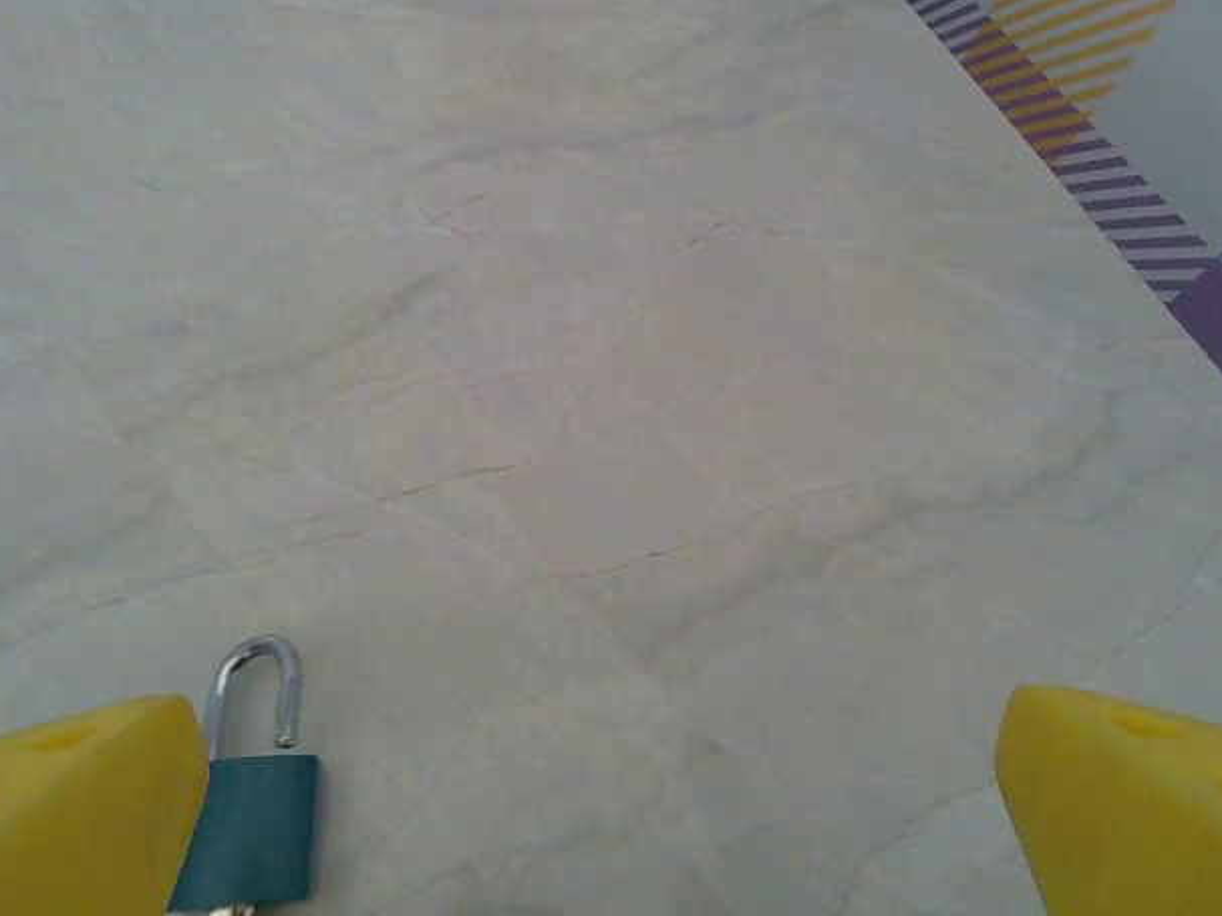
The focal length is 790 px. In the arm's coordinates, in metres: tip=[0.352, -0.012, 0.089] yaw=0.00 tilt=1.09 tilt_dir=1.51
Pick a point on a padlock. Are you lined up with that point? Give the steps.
Padlock: at (248, 860)
Going straight down, the gripper lands at: (550, 842)
Gap right in the image ~ -0.056 m
Gap up in the image ~ -0.005 m
Image right, in the arm's axes = (cos(yaw), sin(yaw)) = (cos(0.00), sin(0.00)) = (1.000, 0.000)
Image up, in the arm's axes = (-sin(yaw), cos(yaw)) = (0.000, 1.000)
Move = gap right * image right + gap up * image up = -0.056 * (1.000, 0.000) + (-0.005) * (0.000, 1.000) = (-0.056, -0.005) m
New position = tip + move = (0.352, -0.012) + (-0.056, -0.005) = (0.296, -0.017) m
Length of the move = sqrt((-0.056)**2 + (-0.005)**2) = 0.056 m
Lined up (within 0.02 m)? 0.056 >= 0.02, so no
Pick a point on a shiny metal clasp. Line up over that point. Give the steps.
Shiny metal clasp: at (266, 645)
Going straight down, the gripper lands at: (550, 842)
Gap right in the image ~ -0.062 m
Gap up in the image ~ 0.037 m
Image right, in the arm's axes = (cos(yaw), sin(yaw)) = (cos(0.00), sin(0.00)) = (1.000, 0.000)
Image up, in the arm's axes = (-sin(yaw), cos(yaw)) = (0.000, 1.000)
Move = gap right * image right + gap up * image up = -0.062 * (1.000, 0.000) + 0.037 * (0.000, 1.000) = (-0.062, 0.037) m
New position = tip + move = (0.352, -0.012) + (-0.062, 0.037) = (0.290, 0.025) m
Length of the move = sqrt((-0.062)**2 + 0.037**2) = 0.072 m
Lined up already (within 0.02 m)? 0.072 >= 0.02, so no
